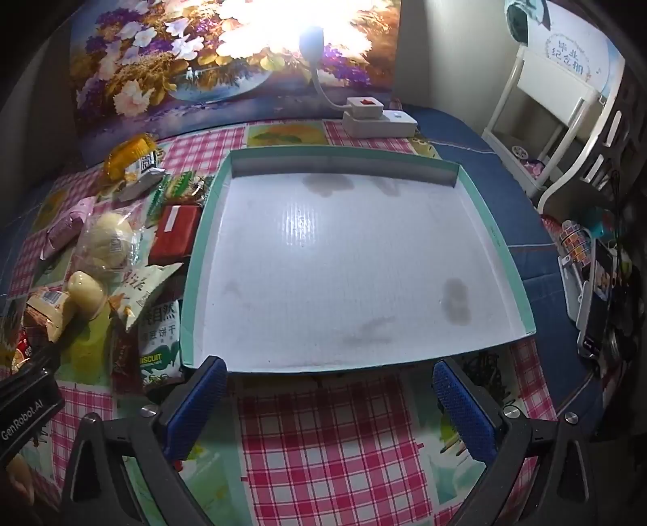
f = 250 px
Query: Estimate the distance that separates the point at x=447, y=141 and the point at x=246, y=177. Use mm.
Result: Measured point to point, the point at x=447, y=141 and the point at x=246, y=177 are 355 millimetres apart.
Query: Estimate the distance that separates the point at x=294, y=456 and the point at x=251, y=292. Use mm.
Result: Measured point to point, the point at x=294, y=456 and the point at x=251, y=292 are 129 millimetres apart.
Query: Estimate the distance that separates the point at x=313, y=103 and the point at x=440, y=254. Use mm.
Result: Measured point to point, the point at x=313, y=103 and the point at x=440, y=254 are 307 millimetres apart.
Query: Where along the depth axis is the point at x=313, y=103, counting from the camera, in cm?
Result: The distance from the camera to the point at x=313, y=103 is 32.2 centimetres.
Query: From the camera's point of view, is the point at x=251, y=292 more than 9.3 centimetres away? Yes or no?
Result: Yes.
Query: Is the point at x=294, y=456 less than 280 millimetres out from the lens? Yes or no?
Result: Yes.
